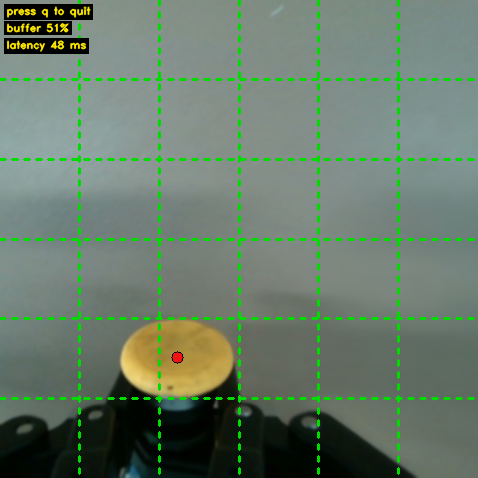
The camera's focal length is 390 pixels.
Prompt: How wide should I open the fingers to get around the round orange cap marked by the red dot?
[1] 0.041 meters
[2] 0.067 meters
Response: 1

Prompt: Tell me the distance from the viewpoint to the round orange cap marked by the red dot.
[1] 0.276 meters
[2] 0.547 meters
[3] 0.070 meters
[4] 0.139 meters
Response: 4

